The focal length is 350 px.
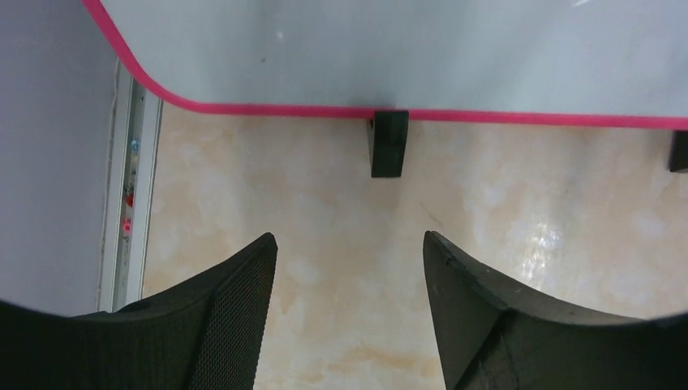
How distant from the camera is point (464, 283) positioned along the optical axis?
3.69 inches

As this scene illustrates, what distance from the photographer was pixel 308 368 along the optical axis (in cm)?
19.5

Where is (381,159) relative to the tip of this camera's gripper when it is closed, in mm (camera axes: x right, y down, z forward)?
(14, -35, 6)

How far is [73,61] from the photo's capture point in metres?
0.173

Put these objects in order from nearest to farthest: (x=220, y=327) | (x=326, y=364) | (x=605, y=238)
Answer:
(x=220, y=327)
(x=605, y=238)
(x=326, y=364)

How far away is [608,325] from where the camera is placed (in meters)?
0.042

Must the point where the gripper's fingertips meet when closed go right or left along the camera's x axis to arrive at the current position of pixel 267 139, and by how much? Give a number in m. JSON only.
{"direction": "left", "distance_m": 0.042}

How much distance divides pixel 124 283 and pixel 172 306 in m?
0.158

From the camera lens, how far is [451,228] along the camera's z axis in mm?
177

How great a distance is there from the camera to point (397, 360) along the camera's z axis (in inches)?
7.47

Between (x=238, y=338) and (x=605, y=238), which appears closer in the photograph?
(x=238, y=338)

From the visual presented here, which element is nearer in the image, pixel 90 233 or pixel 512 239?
pixel 512 239

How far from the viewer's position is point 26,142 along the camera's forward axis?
0.541 ft

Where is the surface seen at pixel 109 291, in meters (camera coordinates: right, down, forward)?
(-0.139, 0.055, 0.200)

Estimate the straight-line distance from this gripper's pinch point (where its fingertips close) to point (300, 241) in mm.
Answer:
44

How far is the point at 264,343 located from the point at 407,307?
3.22 inches

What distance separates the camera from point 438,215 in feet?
0.581

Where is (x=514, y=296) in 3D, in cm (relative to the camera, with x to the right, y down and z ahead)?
(3.7, 2.3, 7.9)

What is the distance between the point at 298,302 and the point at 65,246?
133 millimetres

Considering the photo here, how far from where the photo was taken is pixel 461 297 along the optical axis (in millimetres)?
97

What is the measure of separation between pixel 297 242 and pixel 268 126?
0.202ft

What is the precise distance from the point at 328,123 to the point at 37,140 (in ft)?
0.467

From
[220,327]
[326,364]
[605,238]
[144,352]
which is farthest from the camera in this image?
[326,364]

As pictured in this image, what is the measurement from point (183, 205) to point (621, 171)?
222mm

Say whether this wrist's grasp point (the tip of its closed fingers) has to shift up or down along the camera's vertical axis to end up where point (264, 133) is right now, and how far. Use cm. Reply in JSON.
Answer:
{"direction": "up", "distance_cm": 5.1}

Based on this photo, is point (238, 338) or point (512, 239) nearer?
point (238, 338)

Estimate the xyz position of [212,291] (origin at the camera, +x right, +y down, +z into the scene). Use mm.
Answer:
(-33, 23, 84)
